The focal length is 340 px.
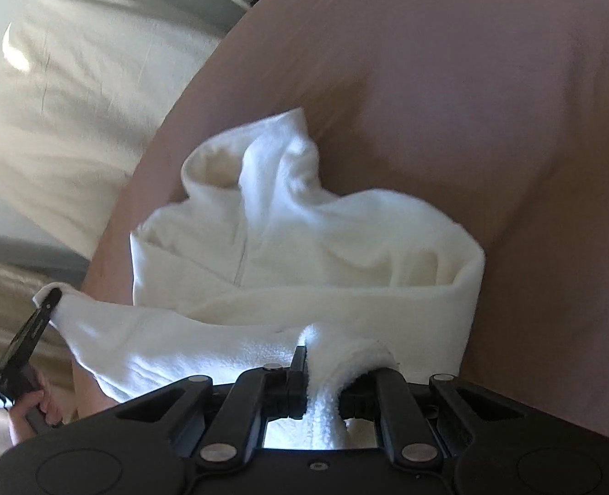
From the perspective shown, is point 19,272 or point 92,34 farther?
point 19,272

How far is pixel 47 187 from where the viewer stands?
85.5cm

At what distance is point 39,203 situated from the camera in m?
0.880

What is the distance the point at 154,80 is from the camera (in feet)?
2.691

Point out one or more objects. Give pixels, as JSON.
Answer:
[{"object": "bed", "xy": [529, 111]}]

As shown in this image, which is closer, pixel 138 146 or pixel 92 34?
pixel 92 34

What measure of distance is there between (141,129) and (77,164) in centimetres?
22.3

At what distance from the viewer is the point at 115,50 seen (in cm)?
72.0

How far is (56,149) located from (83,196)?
7.84 inches

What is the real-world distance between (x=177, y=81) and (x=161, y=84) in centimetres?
4.6

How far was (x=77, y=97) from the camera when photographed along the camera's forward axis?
746 millimetres

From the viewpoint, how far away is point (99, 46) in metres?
0.691

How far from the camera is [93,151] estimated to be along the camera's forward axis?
833mm

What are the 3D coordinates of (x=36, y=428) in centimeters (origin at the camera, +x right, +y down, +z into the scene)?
(-35.1, 22.2, 29.4)

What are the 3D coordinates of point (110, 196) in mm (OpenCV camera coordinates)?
(-627, -176, 981)

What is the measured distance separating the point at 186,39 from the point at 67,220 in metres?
0.693

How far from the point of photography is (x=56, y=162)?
0.809 m
